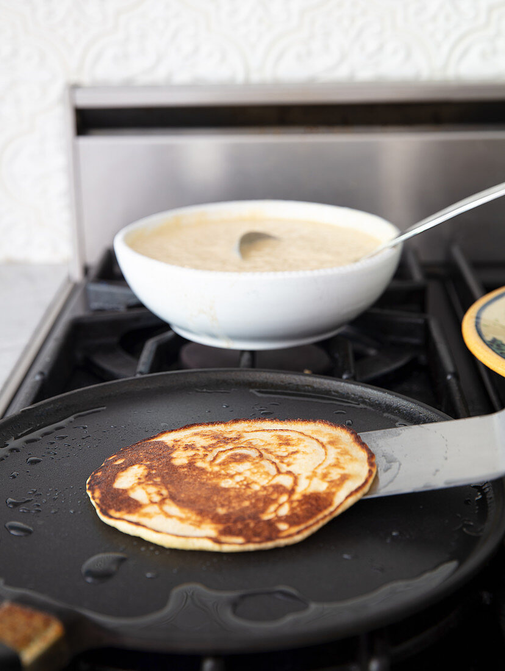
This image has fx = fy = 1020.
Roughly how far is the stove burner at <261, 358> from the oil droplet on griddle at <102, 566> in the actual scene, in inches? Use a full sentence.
distance from the stove burner at <261, 358> to the oil droplet on griddle at <102, 566> is roughly 10.4in
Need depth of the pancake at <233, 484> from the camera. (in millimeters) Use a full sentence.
The estimated depth of the pancake at <233, 484> from the camera is 542mm.
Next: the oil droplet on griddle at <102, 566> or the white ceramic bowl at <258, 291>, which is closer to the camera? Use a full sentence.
Comparing how far the oil droplet on griddle at <102, 566> and the white ceramic bowl at <258, 291> are from the camera, the nearer is the oil droplet on griddle.
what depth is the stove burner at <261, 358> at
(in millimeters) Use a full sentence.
Looking through the camera, the stove burner at <261, 358> is about 739mm away.
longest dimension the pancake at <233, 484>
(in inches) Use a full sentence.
In real life, the pancake at <233, 484> is about 6.0in long.
